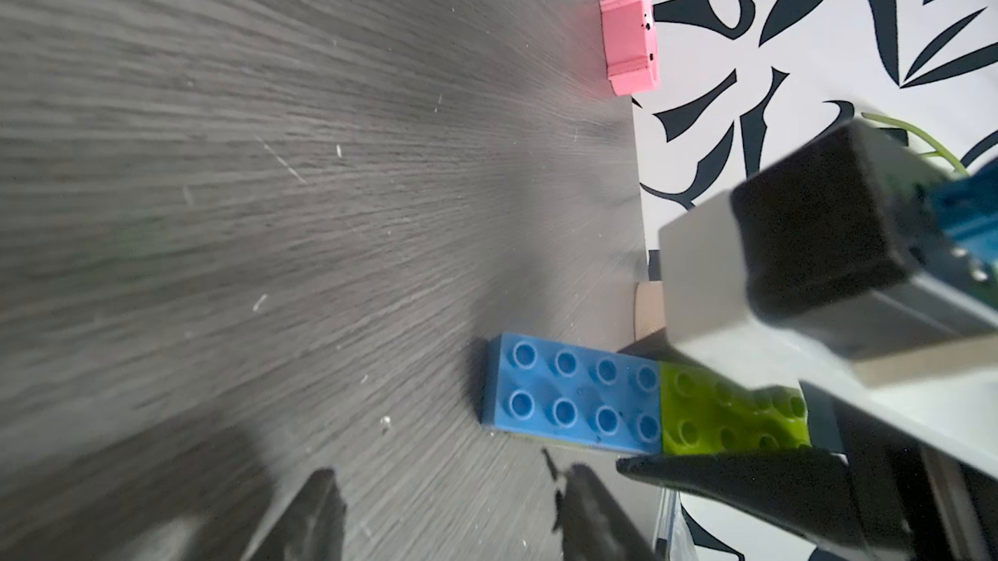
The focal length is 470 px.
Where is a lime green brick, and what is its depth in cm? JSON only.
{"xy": [718, 415], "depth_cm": 16.1}
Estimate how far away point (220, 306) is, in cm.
8.8
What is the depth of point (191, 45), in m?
0.087
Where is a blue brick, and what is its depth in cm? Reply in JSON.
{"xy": [564, 392], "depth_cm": 16.0}
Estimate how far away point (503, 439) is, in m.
0.194
